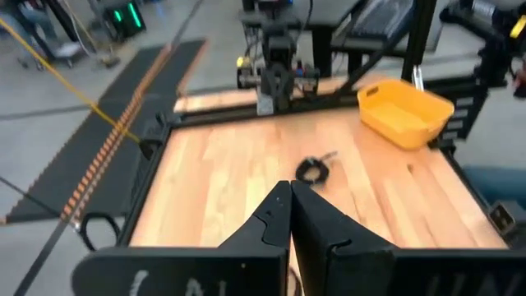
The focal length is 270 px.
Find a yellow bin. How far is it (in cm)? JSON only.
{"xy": [404, 112], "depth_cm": 74.0}
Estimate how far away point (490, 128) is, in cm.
185.0
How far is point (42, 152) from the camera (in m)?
2.354
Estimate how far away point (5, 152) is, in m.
2.442
